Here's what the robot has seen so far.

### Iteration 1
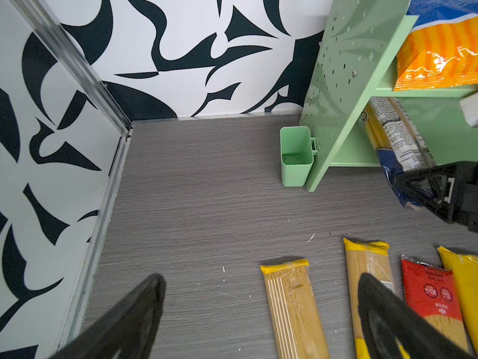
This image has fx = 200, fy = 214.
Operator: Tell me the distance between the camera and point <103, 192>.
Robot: 55.6 centimetres
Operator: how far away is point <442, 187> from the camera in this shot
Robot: 22.6 centimetres

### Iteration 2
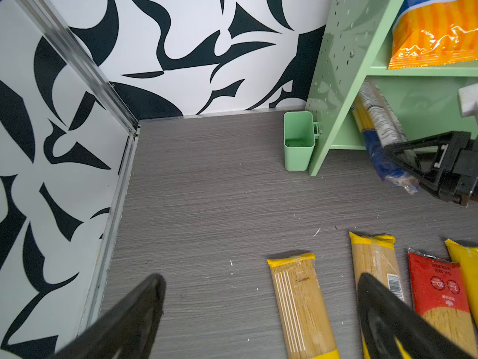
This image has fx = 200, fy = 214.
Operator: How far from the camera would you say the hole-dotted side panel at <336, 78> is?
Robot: 29.4 centimetres
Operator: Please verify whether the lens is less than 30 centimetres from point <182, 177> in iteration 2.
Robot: No
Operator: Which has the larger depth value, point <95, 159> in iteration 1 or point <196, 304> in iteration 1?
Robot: Point <95, 159> in iteration 1
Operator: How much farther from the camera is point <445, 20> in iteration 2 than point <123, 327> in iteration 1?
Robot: 10.9 centimetres
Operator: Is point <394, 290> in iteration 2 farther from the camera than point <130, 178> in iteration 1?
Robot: No
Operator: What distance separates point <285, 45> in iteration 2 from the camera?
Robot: 46.1 centimetres
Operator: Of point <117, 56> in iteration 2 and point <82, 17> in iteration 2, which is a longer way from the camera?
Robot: Point <117, 56> in iteration 2
